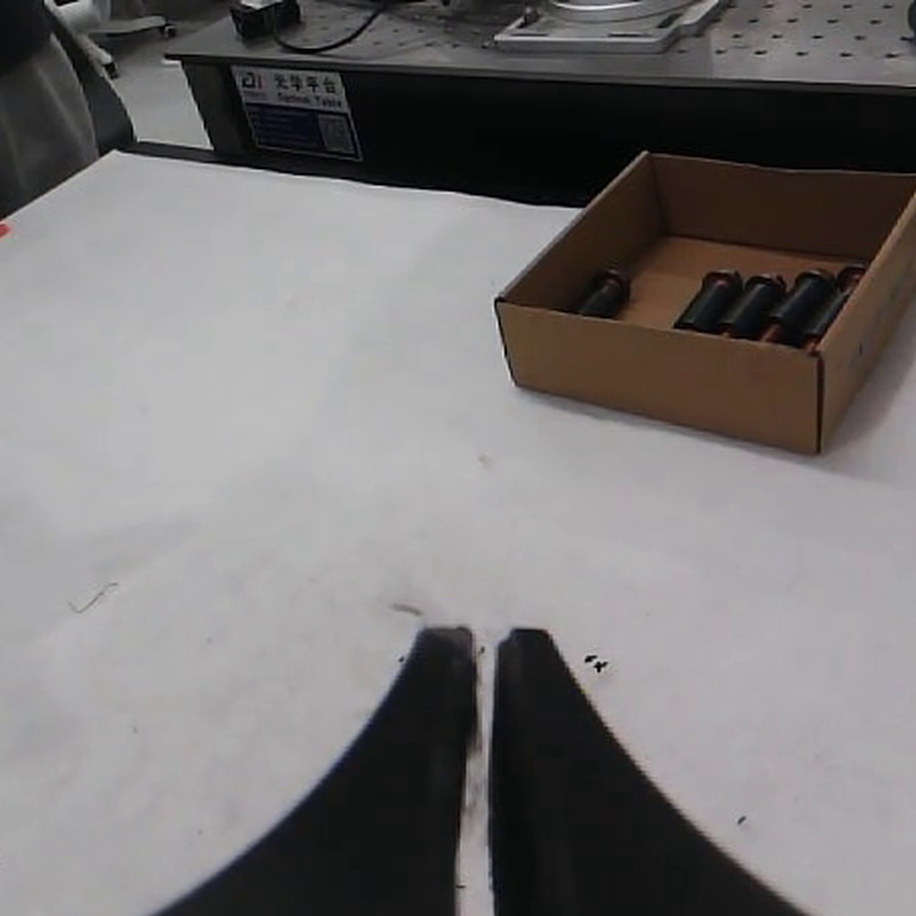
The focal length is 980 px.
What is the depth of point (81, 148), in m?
0.949
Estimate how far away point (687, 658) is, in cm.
33.7
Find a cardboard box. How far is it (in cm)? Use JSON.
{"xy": [676, 220], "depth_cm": 55.9}
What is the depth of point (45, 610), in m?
0.416
